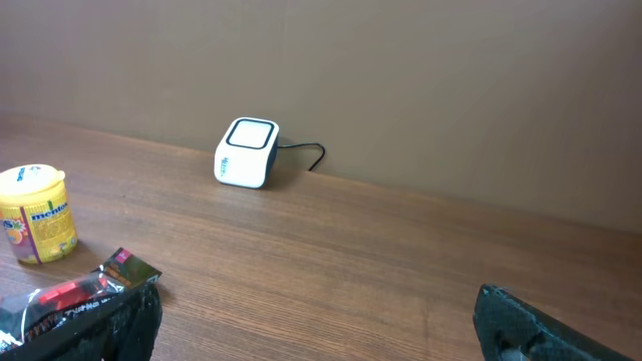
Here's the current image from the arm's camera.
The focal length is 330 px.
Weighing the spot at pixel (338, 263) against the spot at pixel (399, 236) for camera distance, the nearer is the spot at pixel (338, 263).
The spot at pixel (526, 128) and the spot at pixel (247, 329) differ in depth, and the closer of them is the spot at pixel (247, 329).
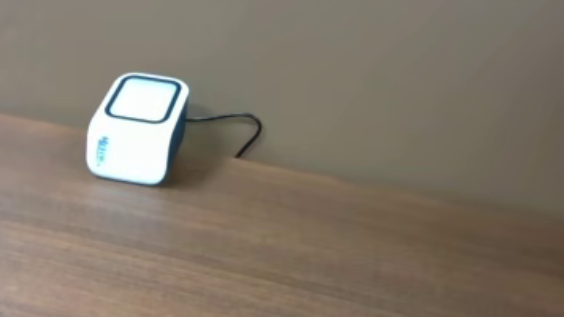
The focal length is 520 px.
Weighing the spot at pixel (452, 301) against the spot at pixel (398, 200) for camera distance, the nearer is the spot at pixel (452, 301).
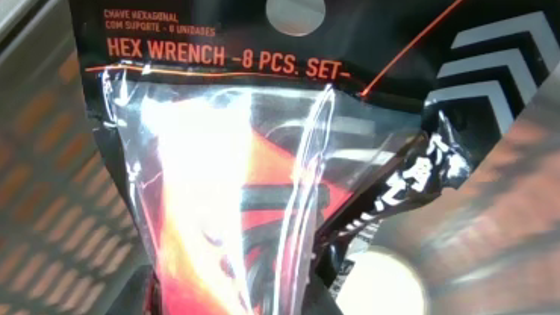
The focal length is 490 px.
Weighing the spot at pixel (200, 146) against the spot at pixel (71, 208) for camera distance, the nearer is the spot at pixel (200, 146).
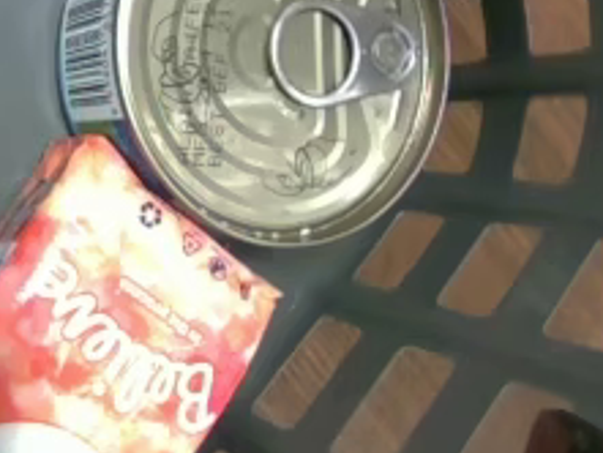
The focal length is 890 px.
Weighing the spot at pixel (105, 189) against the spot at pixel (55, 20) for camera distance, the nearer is the spot at pixel (105, 189).
